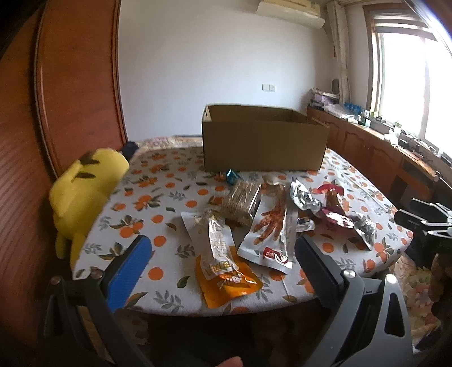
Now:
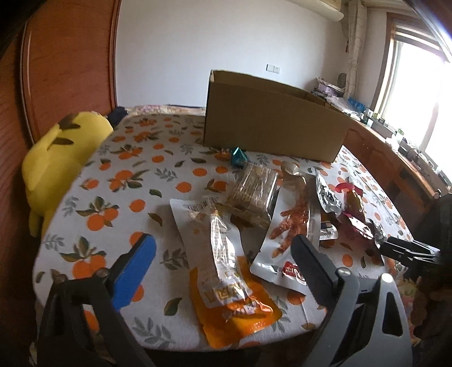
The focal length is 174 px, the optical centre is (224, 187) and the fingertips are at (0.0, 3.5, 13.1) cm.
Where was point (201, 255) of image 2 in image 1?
[203, 246]
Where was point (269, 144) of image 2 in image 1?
[258, 163]
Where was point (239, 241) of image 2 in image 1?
[230, 235]
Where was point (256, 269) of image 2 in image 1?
[242, 253]
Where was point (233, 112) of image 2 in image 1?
[224, 143]
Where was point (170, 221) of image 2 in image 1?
[182, 226]
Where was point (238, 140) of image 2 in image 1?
[232, 164]
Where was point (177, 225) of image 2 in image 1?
[187, 229]
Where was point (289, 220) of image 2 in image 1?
[268, 217]
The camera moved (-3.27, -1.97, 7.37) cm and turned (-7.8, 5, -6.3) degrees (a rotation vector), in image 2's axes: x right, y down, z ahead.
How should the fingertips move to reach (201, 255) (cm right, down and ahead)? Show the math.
Match in image 1: (203, 246)
Lens distortion: small
Corrected for the turn = (203, 246) rotated by (7.8, -5, 6.3) degrees = (183, 218)
Disparity in y = 218 - 255 = -37 px
Pixels from centre = 218 - 187 = 31 px
Depth = (focal length × move down - pixels from centre × move ahead) / disparity = (174 × (-1.97) - 31 × 7.37) / (-37) = (-342.78 - 228.47) / (-37) = -571.25 / (-37) = 15.4 cm
Right of the camera ≈ -2.2 cm
Down from the camera ≈ 6.4 cm
From the fingertips = (right, down, depth) - fingertips = (-2.2, 6.4, 15.4) - (0.0, 3.5, 13.1) = (-2.2, 2.9, 2.3) cm
Between the fingers? no
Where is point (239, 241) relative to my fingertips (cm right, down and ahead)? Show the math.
Match in image 1: (230, 235)
Lens distortion: small
Corrected for the turn = (230, 235) rotated by (7.8, -5, 6.3) degrees = (211, 210)
Disparity in y = 210 - 241 = -31 px
Pixels from centre = 210 - 187 = 23 px
Depth = (focal length × move down - pixels from centre × move ahead) / disparity = (174 × (-1.97) - 23 × 7.37) / (-31) = (-342.78 - 169.51) / (-31) = -512.29 / (-31) = 16.5 cm
Right of the camera ≈ 1.4 cm
Down from the camera ≈ 5.3 cm
From the fingertips = (right, down, depth) - fingertips = (1.4, 5.3, 16.5) - (0.0, 3.5, 13.1) = (1.4, 1.8, 3.4) cm
Between the fingers? no
